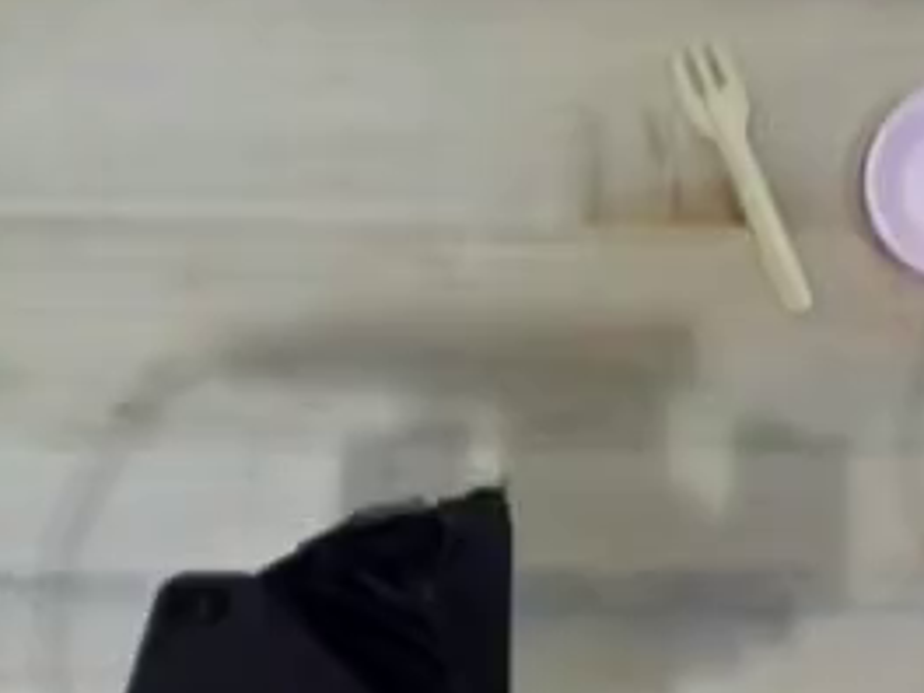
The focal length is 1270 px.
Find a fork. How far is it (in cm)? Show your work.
Pixel: (712, 89)
Endpoints: (689, 46), (811, 290)
Apparent size = √((811 - 689)² + (290 - 46)²) = 273 px
Actual size ≈ 10.7 cm
Depth = focal length × actual size / apparent size = 1270 × 10.7 / 273 = 49.8 cm
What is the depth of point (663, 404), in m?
0.501
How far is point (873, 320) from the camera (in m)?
0.506
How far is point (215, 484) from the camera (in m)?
0.491
